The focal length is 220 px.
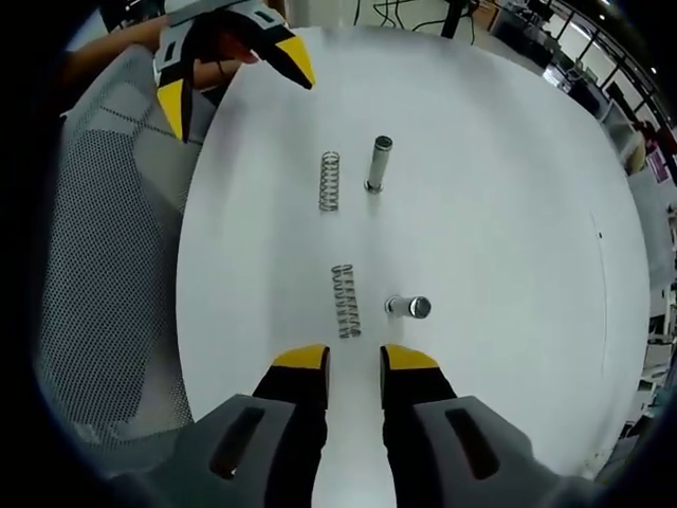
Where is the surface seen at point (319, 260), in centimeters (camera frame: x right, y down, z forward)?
(-2.0, 0.8, 16.8)

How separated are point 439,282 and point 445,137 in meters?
0.16

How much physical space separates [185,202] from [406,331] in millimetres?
260

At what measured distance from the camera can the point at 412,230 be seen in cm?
17.5

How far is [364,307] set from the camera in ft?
0.52

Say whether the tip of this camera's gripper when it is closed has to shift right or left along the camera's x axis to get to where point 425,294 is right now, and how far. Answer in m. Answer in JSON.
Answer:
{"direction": "right", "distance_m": 0.056}

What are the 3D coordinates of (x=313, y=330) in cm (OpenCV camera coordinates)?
(-2.4, 5.8, 15.5)

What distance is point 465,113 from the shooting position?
0.22 metres

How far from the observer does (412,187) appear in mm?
186

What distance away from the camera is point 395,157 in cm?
19.4

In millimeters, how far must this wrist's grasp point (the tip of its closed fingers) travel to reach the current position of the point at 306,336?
44

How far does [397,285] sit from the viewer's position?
16.4cm

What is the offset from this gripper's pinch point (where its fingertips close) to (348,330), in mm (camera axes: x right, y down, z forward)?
(-3, -5, 27)

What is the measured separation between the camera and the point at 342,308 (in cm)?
15.7

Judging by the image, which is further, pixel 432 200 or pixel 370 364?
pixel 432 200

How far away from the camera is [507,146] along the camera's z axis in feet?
0.68

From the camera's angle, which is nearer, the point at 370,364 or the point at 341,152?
the point at 370,364

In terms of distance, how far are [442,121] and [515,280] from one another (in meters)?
0.19

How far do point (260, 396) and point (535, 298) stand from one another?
240 millimetres

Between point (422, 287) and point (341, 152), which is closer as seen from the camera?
point (422, 287)

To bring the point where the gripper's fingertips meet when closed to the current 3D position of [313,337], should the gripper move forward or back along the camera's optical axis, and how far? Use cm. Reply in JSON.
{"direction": "forward", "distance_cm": 2.8}

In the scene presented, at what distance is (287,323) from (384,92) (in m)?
0.27

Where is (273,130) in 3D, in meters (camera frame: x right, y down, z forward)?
(-0.077, -0.125, 0.202)

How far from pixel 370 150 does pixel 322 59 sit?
0.21m

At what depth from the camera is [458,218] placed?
0.18 meters
